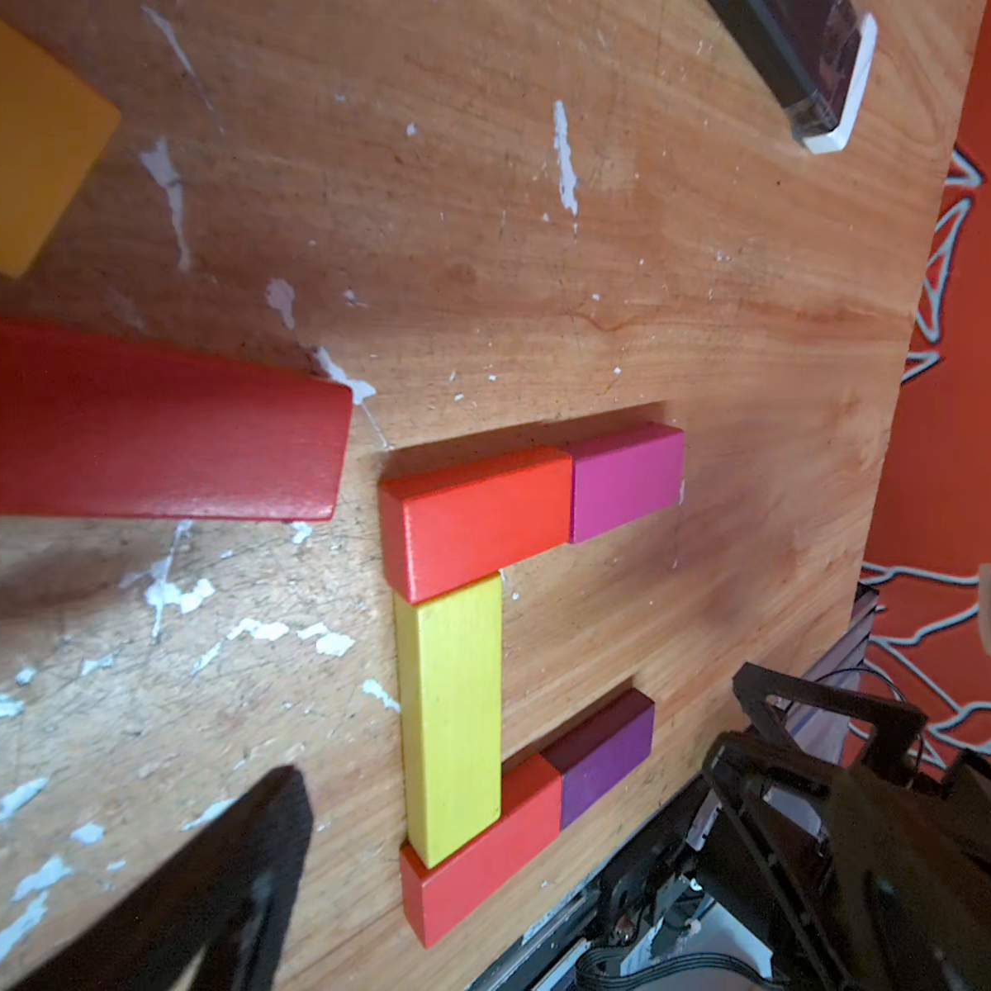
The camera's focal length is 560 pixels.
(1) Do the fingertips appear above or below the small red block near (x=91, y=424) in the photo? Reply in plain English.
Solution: The fingertips appear below the small red block near (x=91, y=424) in the photo.
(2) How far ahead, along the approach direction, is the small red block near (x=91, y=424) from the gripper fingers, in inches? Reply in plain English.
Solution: In the pointing direction, the distance still to close between the jaws and the small red block near (x=91, y=424) is 0.9 in.
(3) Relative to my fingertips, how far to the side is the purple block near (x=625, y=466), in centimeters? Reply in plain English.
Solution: Centering the tool tip on the purple block near (x=625, y=466) calls for a sideways translation of 2.1 cm right.
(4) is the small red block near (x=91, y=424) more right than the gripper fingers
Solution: No.
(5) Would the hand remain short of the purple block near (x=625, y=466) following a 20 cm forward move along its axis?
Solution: No.
